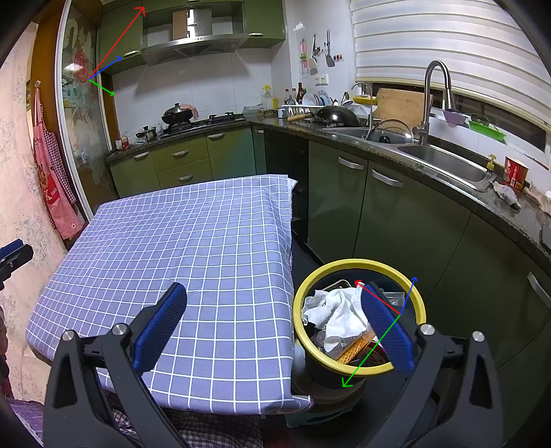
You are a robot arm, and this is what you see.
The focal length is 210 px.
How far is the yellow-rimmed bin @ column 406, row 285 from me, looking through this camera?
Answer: 32.1 cm
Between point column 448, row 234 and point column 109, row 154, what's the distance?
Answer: 213.0 cm
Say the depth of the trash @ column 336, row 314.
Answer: 32.1 cm
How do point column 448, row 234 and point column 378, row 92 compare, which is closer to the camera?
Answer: point column 448, row 234
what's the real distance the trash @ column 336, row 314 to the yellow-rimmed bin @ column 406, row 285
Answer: 14.4 cm
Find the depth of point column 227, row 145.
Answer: 164.6 cm
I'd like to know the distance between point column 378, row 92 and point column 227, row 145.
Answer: 122.9 cm
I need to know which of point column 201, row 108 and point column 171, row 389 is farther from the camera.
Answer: point column 201, row 108
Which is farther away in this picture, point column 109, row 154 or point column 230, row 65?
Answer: point column 230, row 65
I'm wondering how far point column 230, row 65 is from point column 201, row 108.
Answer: 56.1 cm
